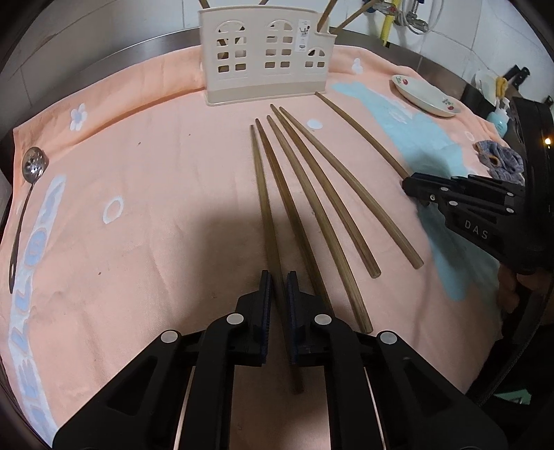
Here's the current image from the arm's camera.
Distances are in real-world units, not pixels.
| pixel (448, 287) ↔ pixel (299, 392) distance | 13.8 centimeters |
| camera-to-pixel (108, 205) distance | 15.0 centimeters |
| farther-by pixel (362, 168) vs pixel (440, 342) | 9.0 centimeters |
| pixel (253, 53) camera range | 20.6 centimeters |
